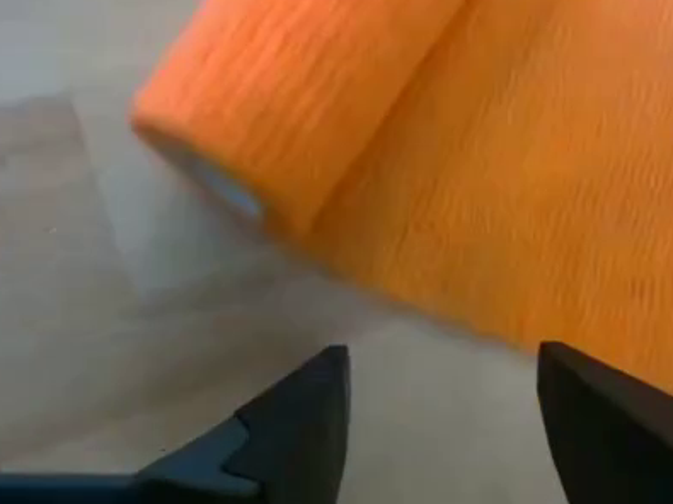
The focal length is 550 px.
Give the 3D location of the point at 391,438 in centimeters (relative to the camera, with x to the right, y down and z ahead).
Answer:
(1.2, 4.1, 11.8)

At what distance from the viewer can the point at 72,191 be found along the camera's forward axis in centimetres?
11.0

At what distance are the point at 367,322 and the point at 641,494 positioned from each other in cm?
6.5

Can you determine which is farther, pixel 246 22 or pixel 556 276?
pixel 556 276

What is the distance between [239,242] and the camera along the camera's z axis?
11.5 centimetres

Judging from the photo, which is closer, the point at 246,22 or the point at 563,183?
the point at 246,22

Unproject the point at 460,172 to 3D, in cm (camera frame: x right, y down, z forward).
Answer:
(2.8, -1.8, 12.3)

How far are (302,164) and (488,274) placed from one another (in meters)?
0.052

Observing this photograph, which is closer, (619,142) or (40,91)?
(40,91)

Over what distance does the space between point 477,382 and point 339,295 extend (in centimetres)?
3.8

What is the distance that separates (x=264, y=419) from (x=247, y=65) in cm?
5.3

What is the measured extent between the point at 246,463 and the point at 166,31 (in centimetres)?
9.0

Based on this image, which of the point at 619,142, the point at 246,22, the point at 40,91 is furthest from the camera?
the point at 619,142

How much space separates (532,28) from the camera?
130mm

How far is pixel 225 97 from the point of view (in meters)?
0.087

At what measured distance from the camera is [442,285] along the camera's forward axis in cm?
12.1

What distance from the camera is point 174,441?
11.0 cm

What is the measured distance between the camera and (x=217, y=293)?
4.47 inches

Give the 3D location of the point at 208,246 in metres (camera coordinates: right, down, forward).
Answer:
(-0.025, -0.001, 0.114)

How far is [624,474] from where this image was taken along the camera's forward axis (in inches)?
2.70

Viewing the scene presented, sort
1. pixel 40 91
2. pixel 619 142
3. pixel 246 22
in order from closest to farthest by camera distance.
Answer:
pixel 246 22 < pixel 40 91 < pixel 619 142

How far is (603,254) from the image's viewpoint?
0.417 feet

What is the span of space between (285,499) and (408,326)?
0.062 metres
